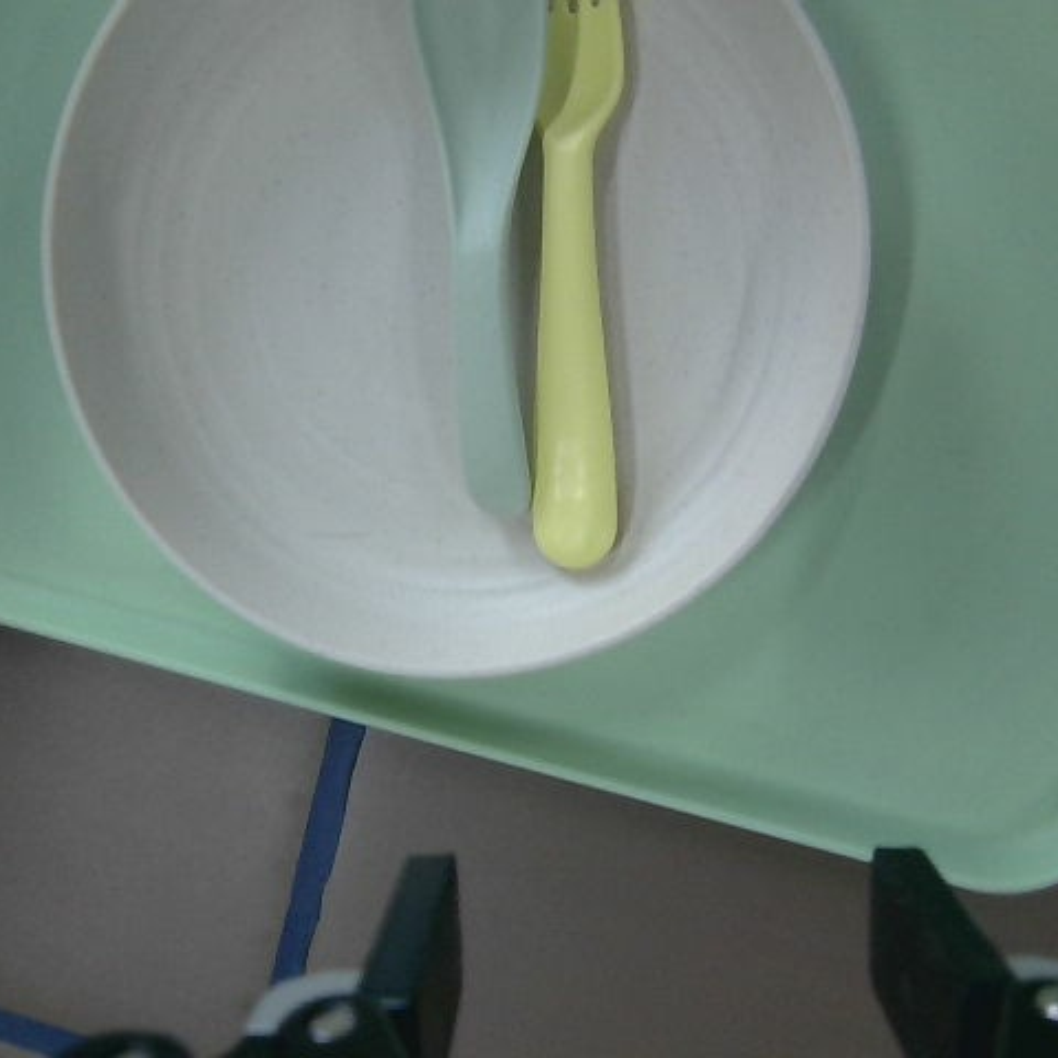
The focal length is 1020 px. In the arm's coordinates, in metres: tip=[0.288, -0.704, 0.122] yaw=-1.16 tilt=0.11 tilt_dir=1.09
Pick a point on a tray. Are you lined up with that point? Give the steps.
Tray: at (1023, 554)
Spot straight below the gripper: (665, 737)
Offset right in the picture ≈ 0.094 m
Offset up in the picture ≈ 0.048 m
Picture right, in the arm's axes = (cos(yaw), sin(yaw)) = (cos(-1.16), sin(-1.16)) = (0.399, -0.917)
Picture up, in the arm's axes = (-sin(yaw), cos(yaw)) = (0.917, 0.399)
Move = offset right · picture right + offset up · picture up = 0.094 · (0.399, -0.917) + 0.048 · (0.917, 0.399) = (0.082, -0.067) m
Goal = tip + move = (0.288, -0.704) + (0.082, -0.067) = (0.370, -0.771) m
Length of the move = √(0.082² + (-0.067)²) = 0.106 m
Lined up (within 0.02 m)? 0.106 ≥ 0.02, so no
